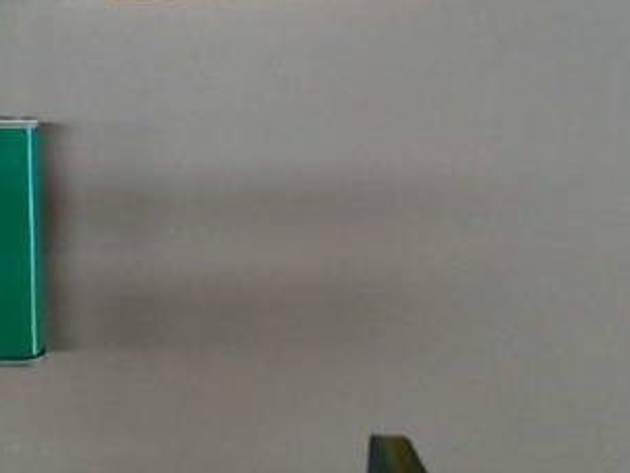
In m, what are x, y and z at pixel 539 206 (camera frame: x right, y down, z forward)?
(0.157, -0.023, 0.597)

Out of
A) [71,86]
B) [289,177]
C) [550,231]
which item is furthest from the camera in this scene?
[550,231]

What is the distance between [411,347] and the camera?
61.1 cm

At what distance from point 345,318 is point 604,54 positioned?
0.840 feet

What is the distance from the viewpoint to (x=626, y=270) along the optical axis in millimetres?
620

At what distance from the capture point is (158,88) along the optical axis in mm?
536

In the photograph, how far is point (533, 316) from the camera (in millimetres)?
618

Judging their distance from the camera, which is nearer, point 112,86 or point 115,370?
point 112,86

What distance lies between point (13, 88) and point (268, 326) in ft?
0.814

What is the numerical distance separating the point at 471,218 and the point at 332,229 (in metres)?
0.099

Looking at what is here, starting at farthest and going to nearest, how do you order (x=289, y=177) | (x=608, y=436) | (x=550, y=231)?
(x=608, y=436), (x=550, y=231), (x=289, y=177)

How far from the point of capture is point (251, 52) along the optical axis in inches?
21.24

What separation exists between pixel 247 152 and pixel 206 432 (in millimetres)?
213

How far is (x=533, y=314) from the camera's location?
61.8 centimetres

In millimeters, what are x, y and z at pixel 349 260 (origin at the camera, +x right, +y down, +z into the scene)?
(23, 16, 587)

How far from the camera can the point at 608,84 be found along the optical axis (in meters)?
0.582

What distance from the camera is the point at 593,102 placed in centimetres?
58.3

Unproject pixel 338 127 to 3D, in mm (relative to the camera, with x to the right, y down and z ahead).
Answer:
(16, -76, 561)

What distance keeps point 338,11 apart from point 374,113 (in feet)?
0.243

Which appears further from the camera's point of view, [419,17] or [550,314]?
[550,314]

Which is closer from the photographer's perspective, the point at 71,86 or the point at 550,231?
the point at 71,86

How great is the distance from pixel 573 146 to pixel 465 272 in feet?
0.380

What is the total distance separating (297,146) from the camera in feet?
1.840
